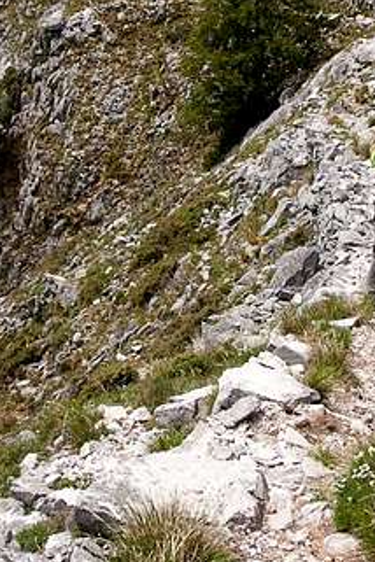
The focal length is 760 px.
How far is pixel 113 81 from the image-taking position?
4625 cm

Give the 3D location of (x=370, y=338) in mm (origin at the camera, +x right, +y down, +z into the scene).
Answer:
(2986, 918, 12539)

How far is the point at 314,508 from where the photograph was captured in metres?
8.72

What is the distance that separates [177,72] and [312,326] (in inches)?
1326

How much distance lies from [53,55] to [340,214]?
118 feet

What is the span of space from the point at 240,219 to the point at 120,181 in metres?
16.8

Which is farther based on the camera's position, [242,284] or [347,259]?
[242,284]

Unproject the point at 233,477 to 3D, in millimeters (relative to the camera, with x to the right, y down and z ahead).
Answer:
(552, 2168, 9180)

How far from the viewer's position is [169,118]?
4221cm

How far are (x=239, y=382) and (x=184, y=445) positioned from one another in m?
1.26

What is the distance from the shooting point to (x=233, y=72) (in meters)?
36.1

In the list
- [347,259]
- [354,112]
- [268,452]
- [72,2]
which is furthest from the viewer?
[72,2]

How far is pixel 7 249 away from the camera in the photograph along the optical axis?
46.8 meters

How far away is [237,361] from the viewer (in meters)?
13.1

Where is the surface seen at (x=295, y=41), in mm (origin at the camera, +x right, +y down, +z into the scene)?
(5541, -12389, 37746)

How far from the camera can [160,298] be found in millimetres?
25357

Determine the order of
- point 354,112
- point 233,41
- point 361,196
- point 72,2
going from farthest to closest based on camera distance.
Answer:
point 72,2 > point 233,41 > point 354,112 > point 361,196

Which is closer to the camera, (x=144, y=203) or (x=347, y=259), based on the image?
(x=347, y=259)

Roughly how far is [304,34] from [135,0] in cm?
1716

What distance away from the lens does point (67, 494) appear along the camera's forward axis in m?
9.62

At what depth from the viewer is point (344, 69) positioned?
34.0 metres

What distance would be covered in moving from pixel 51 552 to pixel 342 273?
9445mm

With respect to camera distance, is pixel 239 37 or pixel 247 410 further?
pixel 239 37
